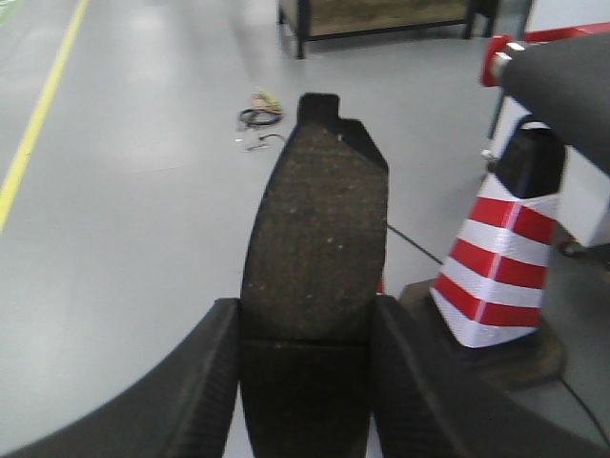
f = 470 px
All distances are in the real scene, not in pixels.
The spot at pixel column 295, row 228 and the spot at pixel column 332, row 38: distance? Approximately 9.4 feet.
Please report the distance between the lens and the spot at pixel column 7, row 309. Estimated at 4.6 feet.
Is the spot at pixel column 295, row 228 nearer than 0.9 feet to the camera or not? yes
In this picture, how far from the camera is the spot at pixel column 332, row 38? Roughly 9.1 feet from the viewpoint.
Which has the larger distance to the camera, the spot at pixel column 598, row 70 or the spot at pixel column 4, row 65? My answer is the spot at pixel column 4, row 65.
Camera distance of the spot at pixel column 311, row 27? Somewhere near 8.9 feet.
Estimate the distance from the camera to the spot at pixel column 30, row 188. About 6.1 feet.
